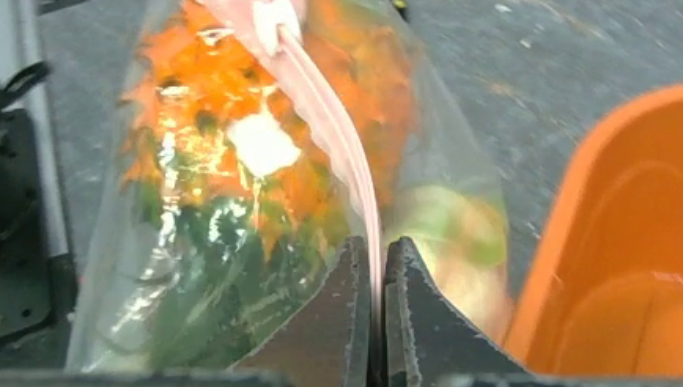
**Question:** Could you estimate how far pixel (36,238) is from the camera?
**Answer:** Roughly 18.7 inches

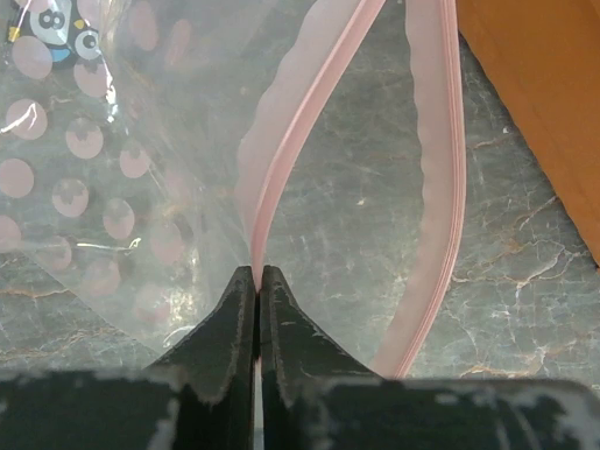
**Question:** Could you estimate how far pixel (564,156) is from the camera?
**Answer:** Roughly 11.2 inches

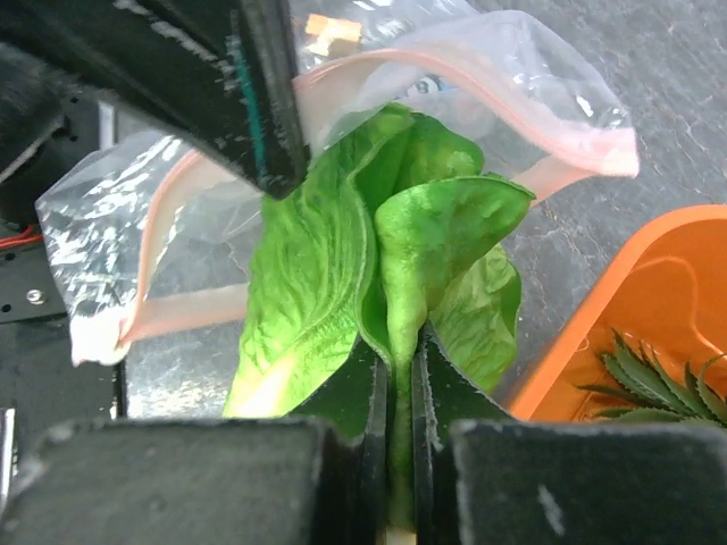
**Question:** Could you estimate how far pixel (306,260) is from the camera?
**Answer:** Roughly 6.0 inches

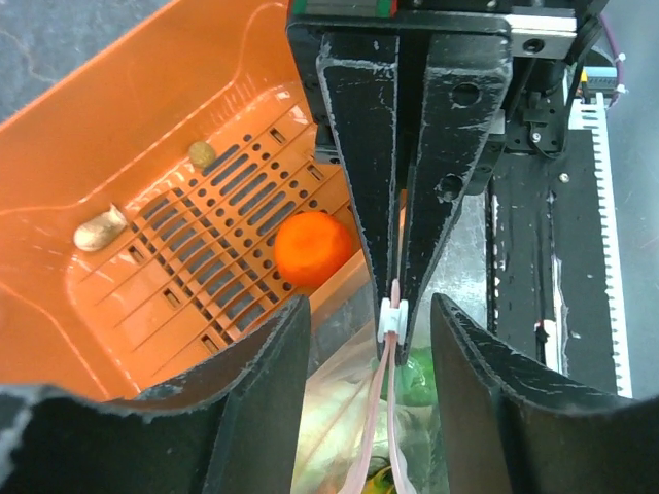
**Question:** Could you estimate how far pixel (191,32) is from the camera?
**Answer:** Roughly 16.1 inches

